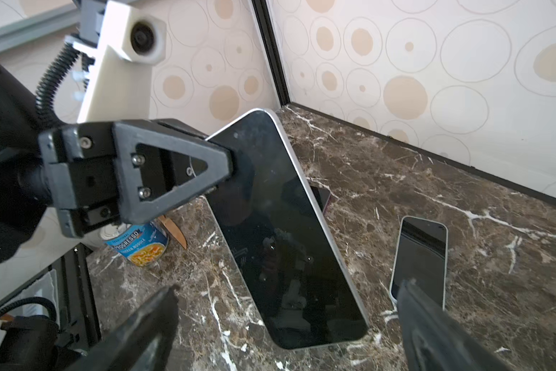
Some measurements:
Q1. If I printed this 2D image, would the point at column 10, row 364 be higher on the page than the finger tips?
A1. No

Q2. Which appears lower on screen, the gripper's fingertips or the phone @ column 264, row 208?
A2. The gripper's fingertips

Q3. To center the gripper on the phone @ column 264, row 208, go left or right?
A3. Left

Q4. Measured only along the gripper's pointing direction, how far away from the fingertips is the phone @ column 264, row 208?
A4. 6.6 centimeters

